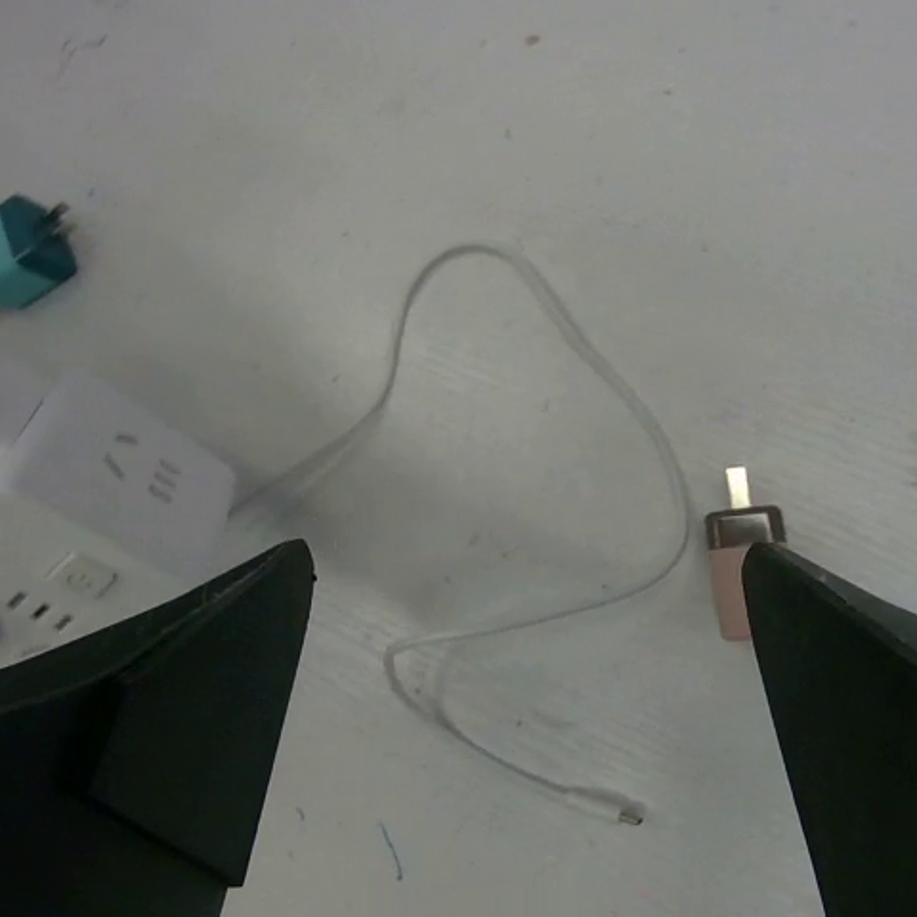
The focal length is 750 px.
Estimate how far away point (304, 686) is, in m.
0.332
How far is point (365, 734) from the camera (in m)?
0.322
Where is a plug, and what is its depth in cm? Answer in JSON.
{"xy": [18, 256], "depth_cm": 37.0}
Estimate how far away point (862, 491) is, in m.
0.286
